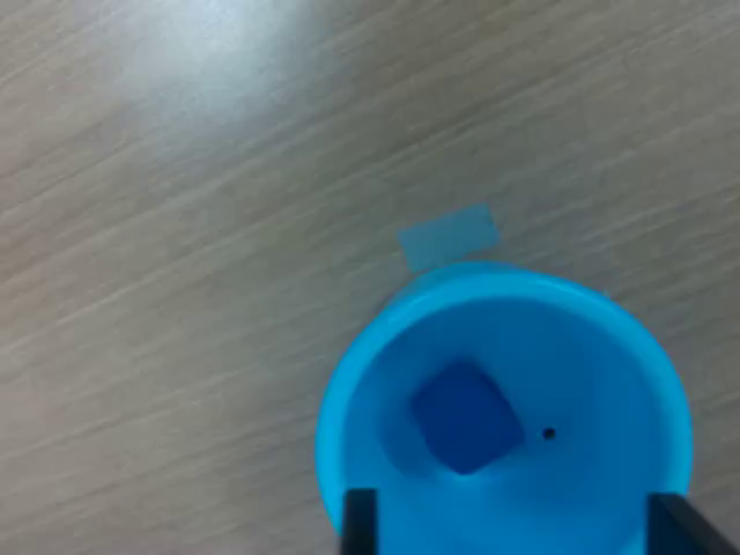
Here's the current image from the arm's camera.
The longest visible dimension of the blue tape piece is 0.032 metres.
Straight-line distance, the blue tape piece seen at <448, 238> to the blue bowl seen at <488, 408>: 0.063 metres.
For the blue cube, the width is 0.032 metres.
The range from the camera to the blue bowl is 0.256 metres.
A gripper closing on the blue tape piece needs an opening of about 0.017 metres.
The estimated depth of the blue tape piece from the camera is 0.253 metres.
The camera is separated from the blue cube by 0.258 metres.
